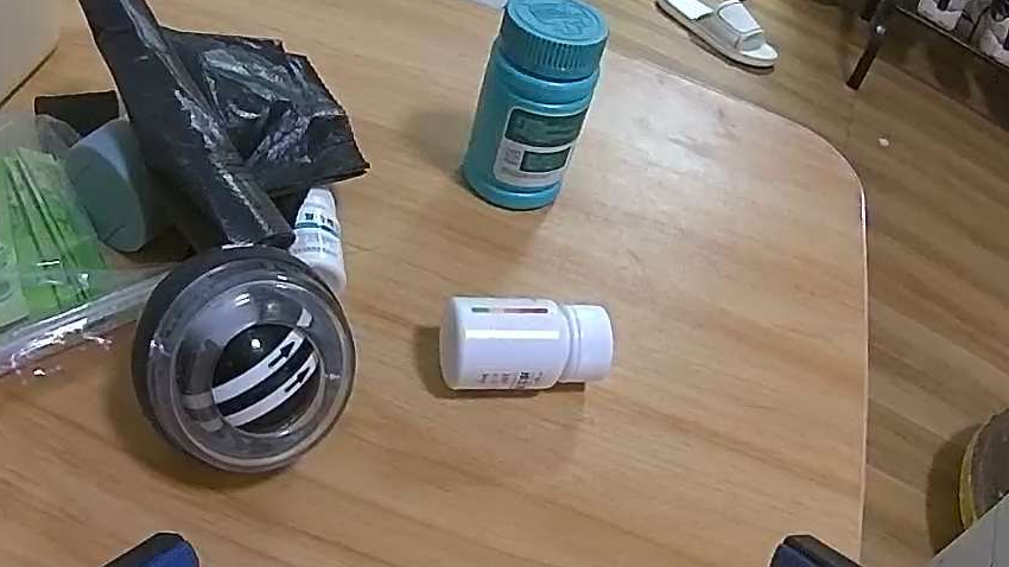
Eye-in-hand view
With x increasing rightward in the image, would sorting the list [the black bag roll, the white pill bottle at (x=525, y=344)] by descending x leave it unchanged?
[A] no [B] yes
Answer:
A
If the robot must leave behind whichever item appears nearer the top of the photo, which of the white pill bottle at (x=525, y=344) or the black bag roll does it take?
[A] the white pill bottle [B] the black bag roll
Answer:
A
Suppose the wrist-camera picture is spun 180 degrees. Of the white pill bottle at (x=525, y=344) or the teal bottle at (x=537, y=101), which ends up closer to the image's top?
[A] the teal bottle [B] the white pill bottle
Answer:
B
If we keep only the pixel columns to the left of the black bag roll's center, is the white pill bottle at (x=525, y=344)'s center kept?
[A] yes [B] no
Answer:
B
Cropping away the half of the image with the gyro ball, which half would be kept, right or left?
[A] left [B] right
Answer:
B
If the robot grabbed at the view's centre and missed the gyro ball, which way should the next attempt move, left or right?
[A] left [B] right
Answer:
A
